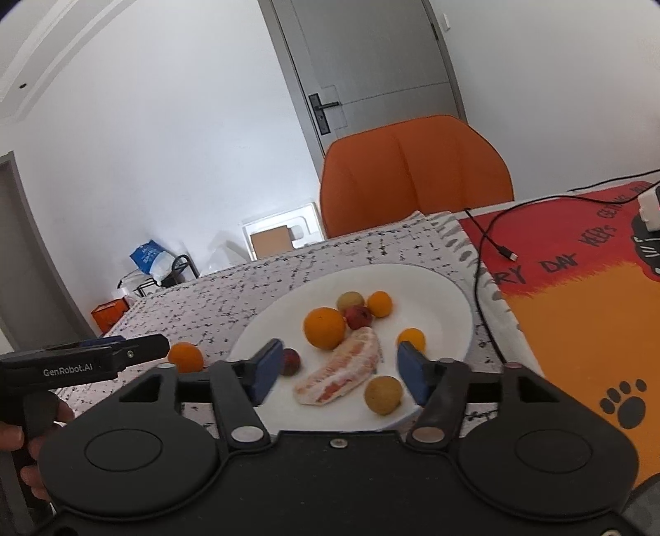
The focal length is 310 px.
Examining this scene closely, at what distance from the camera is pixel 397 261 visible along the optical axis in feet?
1.295

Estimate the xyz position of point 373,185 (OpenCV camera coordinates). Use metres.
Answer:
(0.085, -0.212, 0.726)

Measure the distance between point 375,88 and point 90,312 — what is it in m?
2.924

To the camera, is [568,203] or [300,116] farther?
[300,116]

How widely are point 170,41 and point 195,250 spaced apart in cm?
144.2

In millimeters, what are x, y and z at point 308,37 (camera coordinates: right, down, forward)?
(-162, -1269, 1300)

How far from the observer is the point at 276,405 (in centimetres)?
22.6

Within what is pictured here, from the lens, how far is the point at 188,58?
52.85 inches

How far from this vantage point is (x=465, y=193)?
709mm

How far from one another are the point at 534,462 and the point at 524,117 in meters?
1.219

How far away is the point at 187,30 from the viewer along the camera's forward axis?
1.248 metres

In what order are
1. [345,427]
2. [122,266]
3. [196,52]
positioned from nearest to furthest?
1. [345,427]
2. [196,52]
3. [122,266]

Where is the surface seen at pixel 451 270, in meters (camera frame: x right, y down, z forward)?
(0.128, -0.003, 0.336)

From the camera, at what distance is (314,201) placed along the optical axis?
1747mm

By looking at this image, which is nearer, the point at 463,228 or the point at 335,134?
the point at 463,228

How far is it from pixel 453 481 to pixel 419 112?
68.69 inches

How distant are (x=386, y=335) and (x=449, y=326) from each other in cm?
6.3

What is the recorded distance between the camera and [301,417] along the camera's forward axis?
209mm

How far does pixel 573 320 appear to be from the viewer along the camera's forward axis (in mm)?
215

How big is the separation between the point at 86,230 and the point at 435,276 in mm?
2695

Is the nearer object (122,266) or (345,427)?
(345,427)

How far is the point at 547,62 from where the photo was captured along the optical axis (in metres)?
0.586

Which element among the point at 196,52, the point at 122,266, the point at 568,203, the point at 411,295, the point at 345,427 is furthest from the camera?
the point at 122,266
